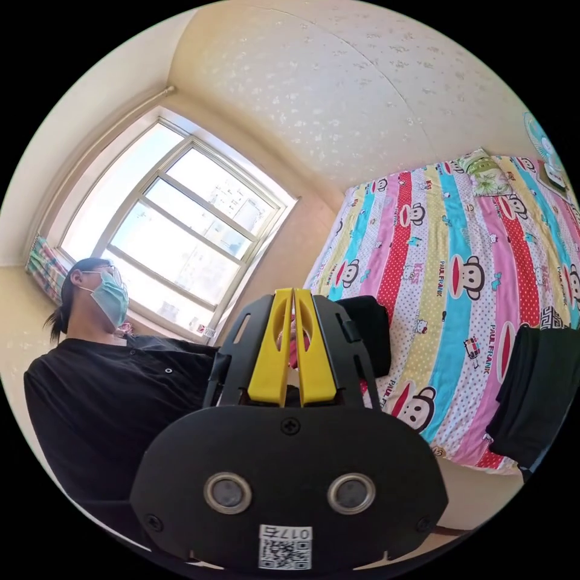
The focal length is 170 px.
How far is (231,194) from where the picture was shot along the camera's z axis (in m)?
1.729

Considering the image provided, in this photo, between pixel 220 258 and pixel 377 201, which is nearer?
pixel 377 201

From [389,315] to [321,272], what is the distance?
72.3cm

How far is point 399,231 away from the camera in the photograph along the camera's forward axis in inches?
35.74

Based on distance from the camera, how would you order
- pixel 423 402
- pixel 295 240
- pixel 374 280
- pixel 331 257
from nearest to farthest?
pixel 423 402, pixel 374 280, pixel 331 257, pixel 295 240

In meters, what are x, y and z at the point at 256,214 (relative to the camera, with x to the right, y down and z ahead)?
(-0.400, -0.978, 1.906)

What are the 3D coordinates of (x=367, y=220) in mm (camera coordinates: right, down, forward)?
(646, -607, 1209)

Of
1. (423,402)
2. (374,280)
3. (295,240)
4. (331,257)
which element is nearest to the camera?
(423,402)

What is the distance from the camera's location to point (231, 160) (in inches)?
62.12

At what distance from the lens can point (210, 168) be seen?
156.9 cm

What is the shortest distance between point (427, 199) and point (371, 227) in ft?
1.577

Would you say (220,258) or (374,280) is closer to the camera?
(374,280)

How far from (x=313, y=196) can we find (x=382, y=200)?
3.412ft

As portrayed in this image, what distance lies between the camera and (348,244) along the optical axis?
1.254 m

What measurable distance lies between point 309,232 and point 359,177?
0.882m

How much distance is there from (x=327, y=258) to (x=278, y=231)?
2.325ft

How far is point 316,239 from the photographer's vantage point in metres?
2.023

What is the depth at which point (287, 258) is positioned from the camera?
6.104 ft

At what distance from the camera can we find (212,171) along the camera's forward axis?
158.4cm

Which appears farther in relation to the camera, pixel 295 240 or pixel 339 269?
pixel 295 240

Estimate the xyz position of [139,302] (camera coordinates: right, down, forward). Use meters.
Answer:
(-1.608, 0.087, 1.380)

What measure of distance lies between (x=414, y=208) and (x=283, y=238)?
1.326 meters

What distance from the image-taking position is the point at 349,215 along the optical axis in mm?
1441
